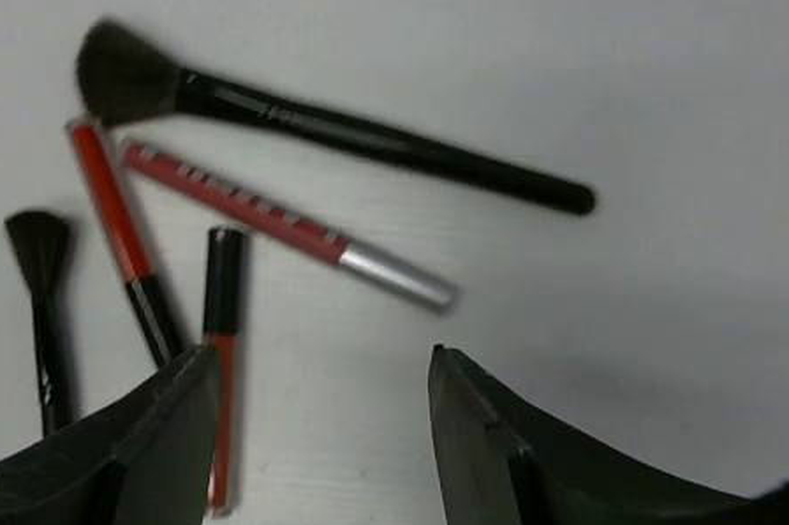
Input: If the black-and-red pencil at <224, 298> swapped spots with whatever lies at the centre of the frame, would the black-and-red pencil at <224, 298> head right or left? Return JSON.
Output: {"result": "right"}
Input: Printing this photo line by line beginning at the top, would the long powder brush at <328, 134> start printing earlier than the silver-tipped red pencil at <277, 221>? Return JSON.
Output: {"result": "yes"}
